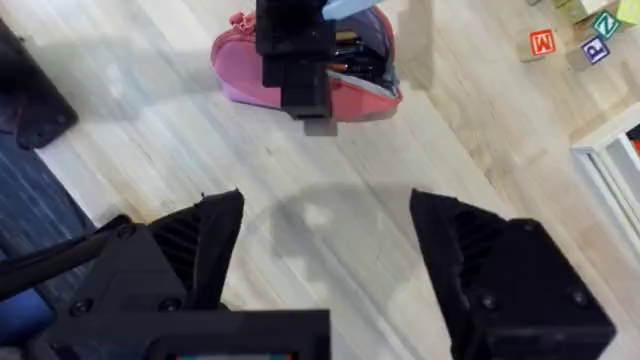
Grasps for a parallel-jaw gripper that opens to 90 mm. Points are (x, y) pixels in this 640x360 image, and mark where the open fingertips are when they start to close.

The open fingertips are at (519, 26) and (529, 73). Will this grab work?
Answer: Yes

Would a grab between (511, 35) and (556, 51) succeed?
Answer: Yes

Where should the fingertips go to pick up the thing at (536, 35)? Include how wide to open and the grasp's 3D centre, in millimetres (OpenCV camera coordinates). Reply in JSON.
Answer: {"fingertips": [[510, 27], [548, 73]], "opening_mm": 80, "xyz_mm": [270, -164, 481]}

